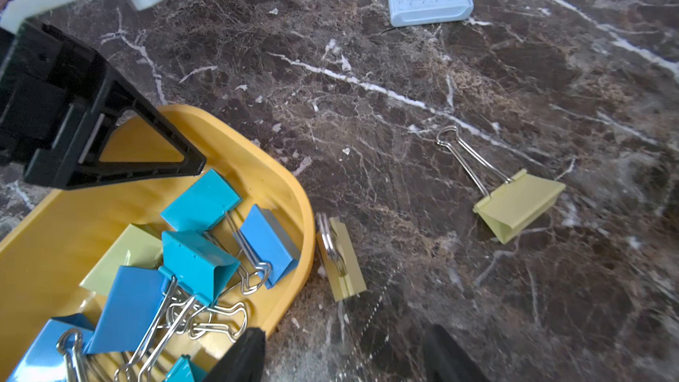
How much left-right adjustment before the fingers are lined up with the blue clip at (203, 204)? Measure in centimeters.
Left 10.9 cm
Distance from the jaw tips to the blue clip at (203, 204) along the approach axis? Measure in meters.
0.112 m
